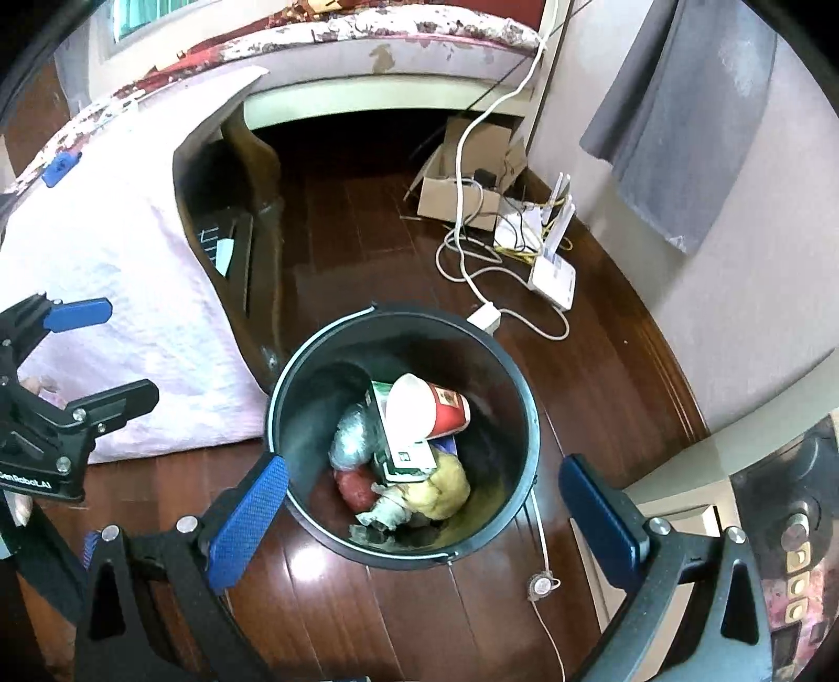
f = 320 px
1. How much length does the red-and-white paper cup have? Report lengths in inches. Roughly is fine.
4 inches
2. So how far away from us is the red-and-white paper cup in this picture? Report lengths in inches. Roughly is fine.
13 inches
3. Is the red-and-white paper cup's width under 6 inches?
yes
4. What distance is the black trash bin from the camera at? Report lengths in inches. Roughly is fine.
14 inches
